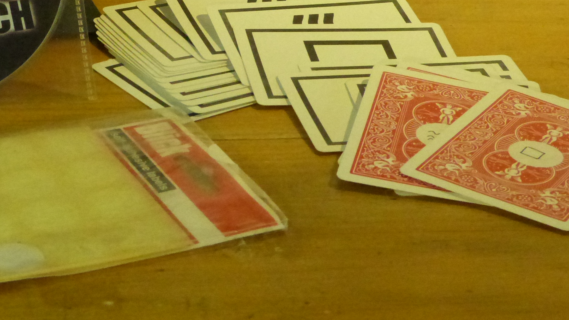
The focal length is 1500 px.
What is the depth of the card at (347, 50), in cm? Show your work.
Edges: (244, 59), (453, 51)
True size ≈ 8.4 cm
Size in the image = √((453 - 244)² + (59 - 51)²) = 209 px
Depth = focal length · true size / size in the image = 1500 · 8.4 / 209 = 60.3 cm
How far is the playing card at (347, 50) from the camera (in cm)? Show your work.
Edges: (243, 58), (454, 52)
True size ≈ 8.5 cm
Size in the image = √((454 - 243)² + (58 - 52)²) = 211 px
Depth = focal length · true size / size in the image = 1500 · 8.5 / 211 = 60.4 cm
